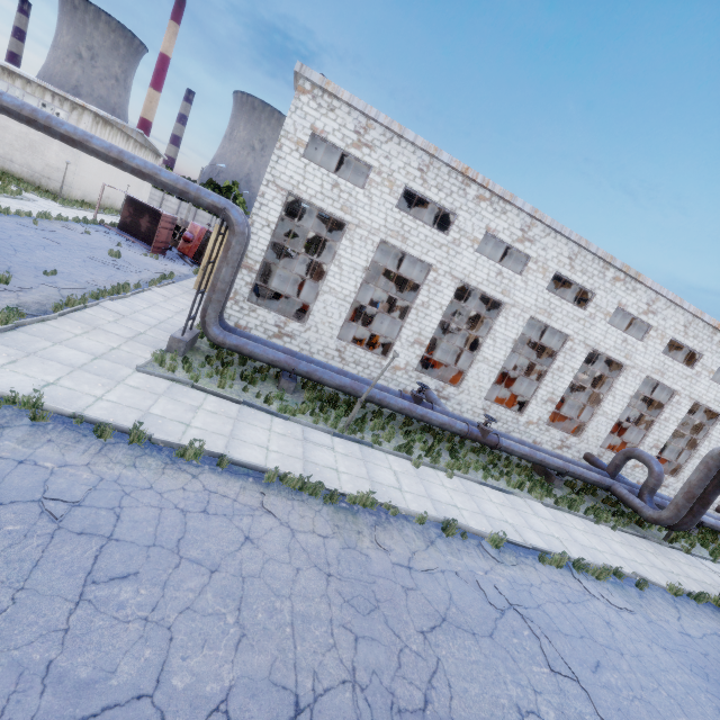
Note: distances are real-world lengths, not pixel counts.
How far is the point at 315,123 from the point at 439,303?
956cm

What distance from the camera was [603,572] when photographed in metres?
10.4

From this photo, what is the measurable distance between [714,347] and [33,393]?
31520 mm

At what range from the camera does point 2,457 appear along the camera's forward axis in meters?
5.79

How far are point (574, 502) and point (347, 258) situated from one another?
1447 cm

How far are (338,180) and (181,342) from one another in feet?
31.0

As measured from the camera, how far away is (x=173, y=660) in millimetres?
4277

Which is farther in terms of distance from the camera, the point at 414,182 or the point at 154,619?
the point at 414,182

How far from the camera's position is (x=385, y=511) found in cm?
908

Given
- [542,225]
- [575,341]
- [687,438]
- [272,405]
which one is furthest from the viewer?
[687,438]

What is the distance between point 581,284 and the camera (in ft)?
62.2

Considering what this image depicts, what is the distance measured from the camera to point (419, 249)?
17.0m

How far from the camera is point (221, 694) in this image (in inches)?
164

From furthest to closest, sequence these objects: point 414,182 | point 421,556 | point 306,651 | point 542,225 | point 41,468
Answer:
point 542,225 > point 414,182 > point 421,556 > point 41,468 > point 306,651

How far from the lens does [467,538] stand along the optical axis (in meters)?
9.41

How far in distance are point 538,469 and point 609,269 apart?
11.1 metres

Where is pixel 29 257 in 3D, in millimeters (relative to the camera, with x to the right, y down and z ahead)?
(-13636, -4251, 14867)

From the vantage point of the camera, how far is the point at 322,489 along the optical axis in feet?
28.5

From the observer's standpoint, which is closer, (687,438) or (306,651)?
(306,651)

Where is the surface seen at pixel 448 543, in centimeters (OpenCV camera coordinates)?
(220, 458, 896)

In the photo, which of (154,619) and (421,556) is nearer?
(154,619)

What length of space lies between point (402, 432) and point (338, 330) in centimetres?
600

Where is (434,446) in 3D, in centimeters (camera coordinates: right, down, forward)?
(301, 347, 1450)
